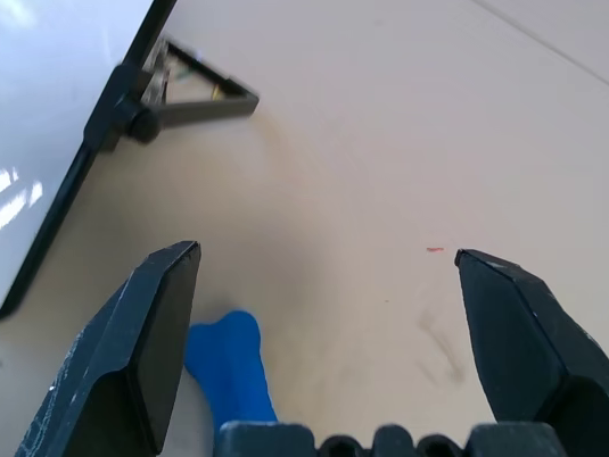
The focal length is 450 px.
Q: From the camera, how far is the spot at pixel (294, 134)?
A) 23.8 centimeters
B) 41.0 centimeters
A: A
Q: how far past the spot at pixel (329, 275) is the spot at pixel (451, 155), depth-wise
A) 4.3 centimeters
B) 2.7 centimeters
C) 1.6 centimeters
A: A
Q: Which of the two, the spot at pixel (24, 14) or the spot at pixel (458, 349), is further from the camera?
A) the spot at pixel (24, 14)
B) the spot at pixel (458, 349)
A: B
Q: the depth at the spot at pixel (303, 260)?
A) 21.0 centimeters
B) 31.3 centimeters
A: A
